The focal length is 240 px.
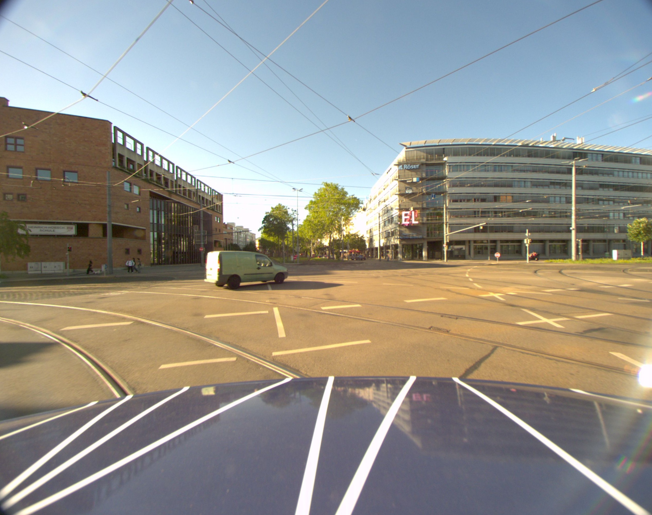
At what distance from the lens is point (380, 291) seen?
1053cm

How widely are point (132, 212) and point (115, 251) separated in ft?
21.9

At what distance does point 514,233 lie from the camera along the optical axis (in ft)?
166

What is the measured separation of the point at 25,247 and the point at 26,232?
7348mm

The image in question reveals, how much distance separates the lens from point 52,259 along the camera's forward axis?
103ft

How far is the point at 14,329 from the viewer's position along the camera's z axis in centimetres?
605

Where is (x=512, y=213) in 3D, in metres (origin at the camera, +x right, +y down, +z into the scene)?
(40.34, -9.41, 51.15)

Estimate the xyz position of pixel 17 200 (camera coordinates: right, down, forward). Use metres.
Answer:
(-37.44, -6.88, 30.24)

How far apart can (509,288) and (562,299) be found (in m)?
2.66

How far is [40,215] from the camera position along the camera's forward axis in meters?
30.9

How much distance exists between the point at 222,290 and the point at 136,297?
3272 millimetres

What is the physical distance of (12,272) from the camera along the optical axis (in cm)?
3018

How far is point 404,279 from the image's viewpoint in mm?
15534

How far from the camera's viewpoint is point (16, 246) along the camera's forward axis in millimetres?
25543

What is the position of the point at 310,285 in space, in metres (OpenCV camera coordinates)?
(-0.79, 1.52, 12.96)

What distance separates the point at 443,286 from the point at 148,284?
16.9m

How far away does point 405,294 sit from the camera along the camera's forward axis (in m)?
9.46

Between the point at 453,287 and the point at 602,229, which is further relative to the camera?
the point at 602,229

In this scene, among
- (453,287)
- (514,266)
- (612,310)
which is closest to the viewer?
(612,310)

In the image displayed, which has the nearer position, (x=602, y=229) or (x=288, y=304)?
(x=288, y=304)

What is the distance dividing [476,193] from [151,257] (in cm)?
6319

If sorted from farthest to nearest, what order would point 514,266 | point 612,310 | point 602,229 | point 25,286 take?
point 602,229
point 514,266
point 25,286
point 612,310

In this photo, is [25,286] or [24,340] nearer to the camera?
[24,340]
